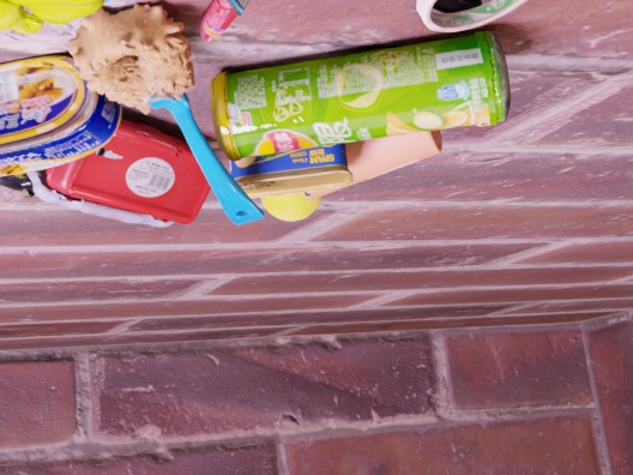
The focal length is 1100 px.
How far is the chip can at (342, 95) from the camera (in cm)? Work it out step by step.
Opposite edges: (211, 118), (507, 73)
Real size parallel to the image plane ~ 22.9 cm
Size in pixels = sqrt((507 - 211)**2 + (118 - 73)**2) = 299 px
Depth = focal length * real size / size in pixels = 1100 * 22.9 / 299 = 84.2 cm
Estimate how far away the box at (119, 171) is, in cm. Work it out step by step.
Opposite edges: (28, 174), (198, 215)
Real size parallel to the image plane ~ 15.8 cm
Size in pixels = sqrt((198 - 28)**2 + (215 - 174)**2) = 175 px
Depth = focal length * real size / size in pixels = 1100 * 15.8 / 175 = 99.3 cm
